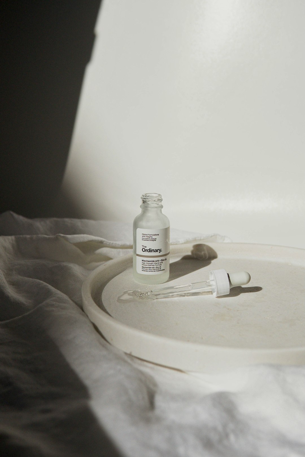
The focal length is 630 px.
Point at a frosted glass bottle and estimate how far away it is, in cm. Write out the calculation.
Position in the image: (151, 241)
Edge pixels: (151, 193), (151, 283)
Size in the image = 283 − 193 = 90 px
Real size ≈ 8.0 cm
Depth = focal length × real size / size in the image = 630 × 8.0 / 90 = 56.0 cm
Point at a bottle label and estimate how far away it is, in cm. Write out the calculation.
Position in the image: (152, 251)
Edge pixels: (152, 274), (153, 228)
Size in the image = √((153 − 152)² + (274 − 228)²) = 46 px
Real size ≈ 4.0 cm
Depth = focal length × real size / size in the image = 630 × 4.0 / 46 = 54.8 cm
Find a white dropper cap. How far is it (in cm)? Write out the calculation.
Position in the image: (226, 281)
Edge pixels: (211, 284), (250, 276)
Size in the image = √((250 − 211)² + (284 − 276)²) = 40 px
Real size ≈ 3.4 cm
Depth = focal length × real size / size in the image = 630 × 3.4 / 40 = 53.5 cm
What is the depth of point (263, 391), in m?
0.435
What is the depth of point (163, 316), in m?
0.510
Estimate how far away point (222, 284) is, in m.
0.526
